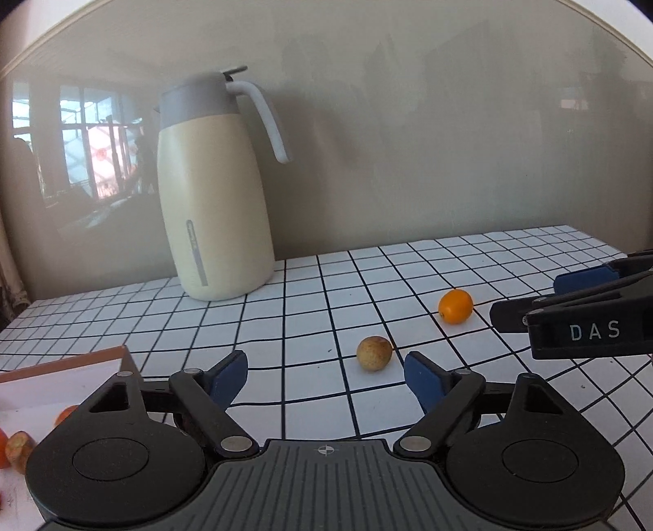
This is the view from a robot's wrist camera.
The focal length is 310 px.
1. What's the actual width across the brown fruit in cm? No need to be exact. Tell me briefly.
Maybe 3 cm.
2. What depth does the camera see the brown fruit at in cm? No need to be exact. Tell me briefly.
Looks like 22 cm.
